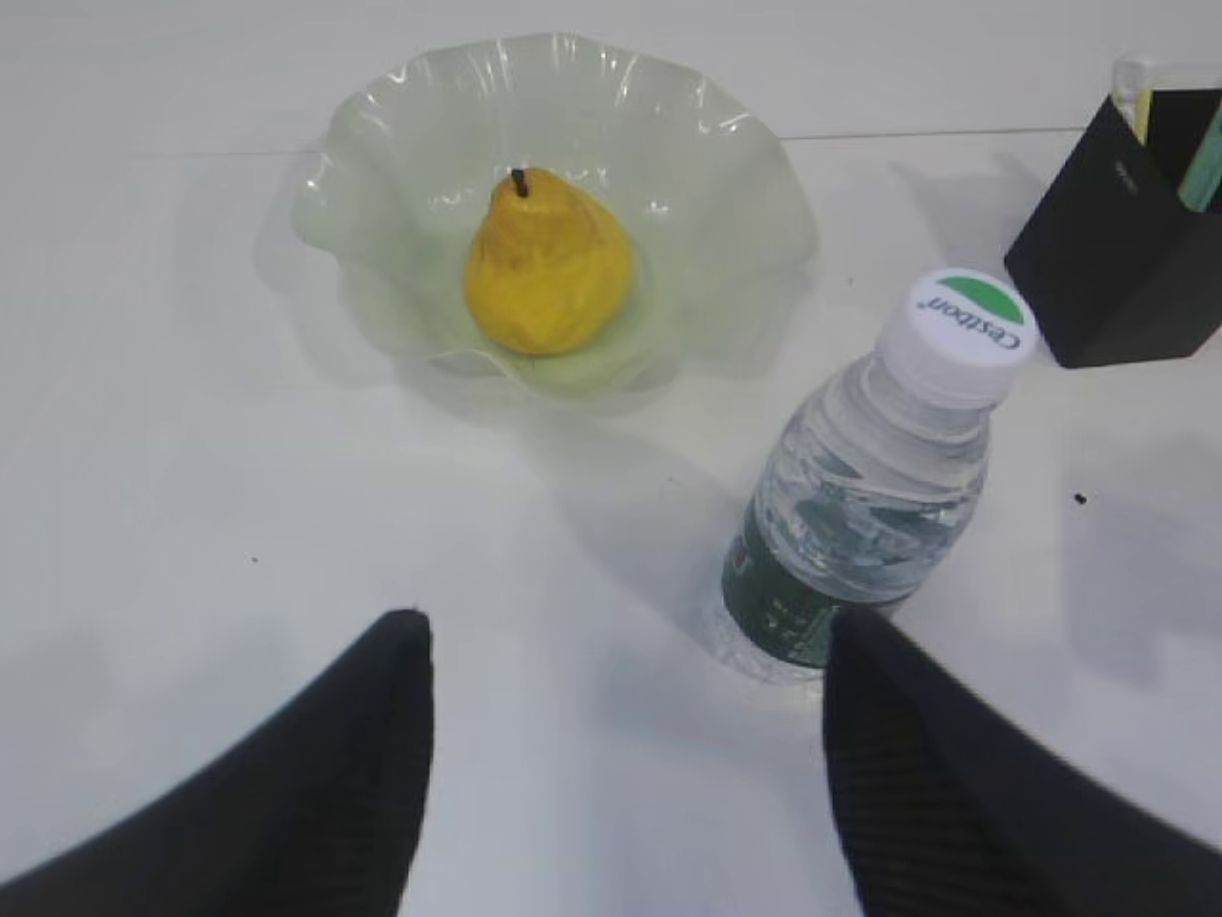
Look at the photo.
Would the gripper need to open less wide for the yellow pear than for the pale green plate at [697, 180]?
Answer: yes
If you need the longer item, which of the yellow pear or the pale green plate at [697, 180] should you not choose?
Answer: the yellow pear
